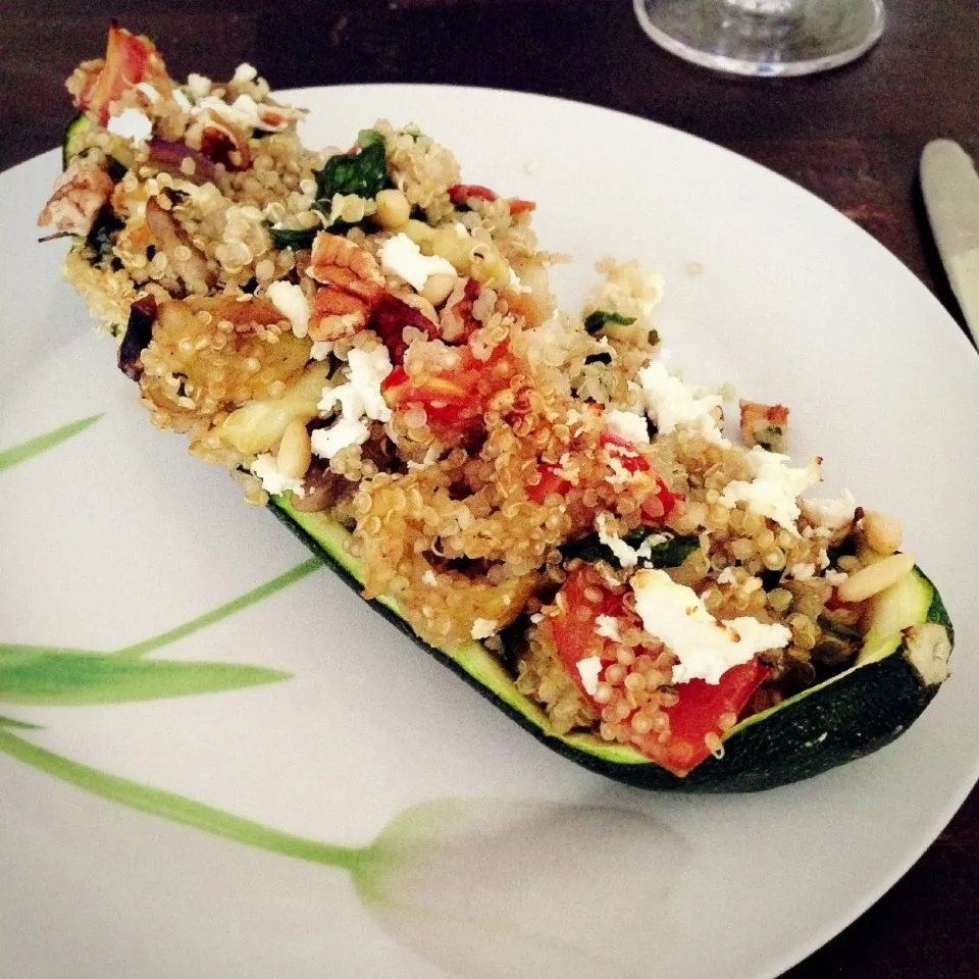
Operator: Tell me how far into the scene the pine nut @ [875, 577] sits, measured from the camera. Report lengths in centimetres. Use a full sentence.
Robot: The camera is separated from the pine nut @ [875, 577] by 25.3 centimetres.
Operator: Can you tell how far the zucchini half @ [749, 744] is from the camera? Report lengths in centimetres. Use a full sentence.
Robot: Relative to the camera, the zucchini half @ [749, 744] sits at a depth of 24.1 centimetres.
Operator: So how far is the pine nut @ [875, 577] from the zucchini half @ [749, 744]? Report lengths in centimetres. Use a full sentence.
Robot: A string stretched from the pine nut @ [875, 577] to the zucchini half @ [749, 744] would measure 3.8 centimetres.
